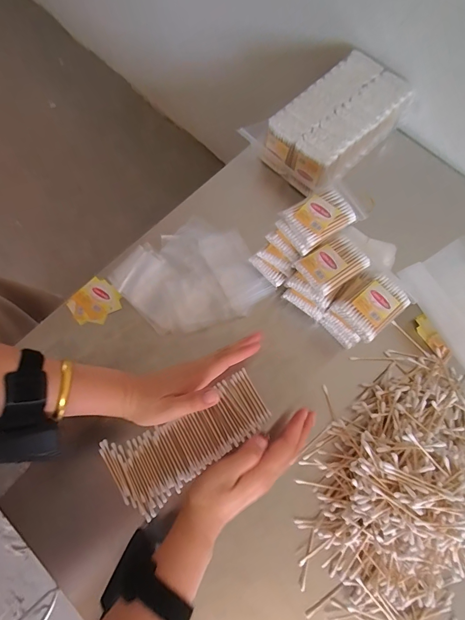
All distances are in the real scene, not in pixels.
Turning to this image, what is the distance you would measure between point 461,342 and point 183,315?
1.180ft

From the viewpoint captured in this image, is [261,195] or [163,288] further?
[261,195]

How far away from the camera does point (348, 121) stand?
0.492m

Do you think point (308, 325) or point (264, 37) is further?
point (264, 37)

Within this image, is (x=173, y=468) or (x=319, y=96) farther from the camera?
(x=319, y=96)

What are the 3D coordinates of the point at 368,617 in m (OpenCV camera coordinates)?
(0.146, 0.332, 0.383)

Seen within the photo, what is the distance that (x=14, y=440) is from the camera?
12.96 inches

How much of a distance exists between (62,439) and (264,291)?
1.266ft

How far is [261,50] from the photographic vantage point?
3.459 ft

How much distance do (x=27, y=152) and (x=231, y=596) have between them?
118.1cm

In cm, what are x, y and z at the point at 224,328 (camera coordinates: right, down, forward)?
(-1.1, 2.6, 48.5)

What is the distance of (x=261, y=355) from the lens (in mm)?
479

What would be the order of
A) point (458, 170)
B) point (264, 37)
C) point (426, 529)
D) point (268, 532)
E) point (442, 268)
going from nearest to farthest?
point (426, 529) < point (268, 532) < point (442, 268) < point (458, 170) < point (264, 37)

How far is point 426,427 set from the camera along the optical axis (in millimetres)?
426

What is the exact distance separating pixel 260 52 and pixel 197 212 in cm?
79.8

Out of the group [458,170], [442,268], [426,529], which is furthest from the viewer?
[458,170]

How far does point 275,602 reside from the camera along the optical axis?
1.288 ft

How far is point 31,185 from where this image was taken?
3.474 feet

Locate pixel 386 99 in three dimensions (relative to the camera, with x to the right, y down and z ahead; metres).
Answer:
(0.219, -0.300, 0.505)

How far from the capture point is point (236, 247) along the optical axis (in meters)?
0.503

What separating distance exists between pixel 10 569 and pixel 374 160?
1.119 metres

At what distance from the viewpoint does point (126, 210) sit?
1097 mm

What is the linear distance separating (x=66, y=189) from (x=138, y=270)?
721 millimetres
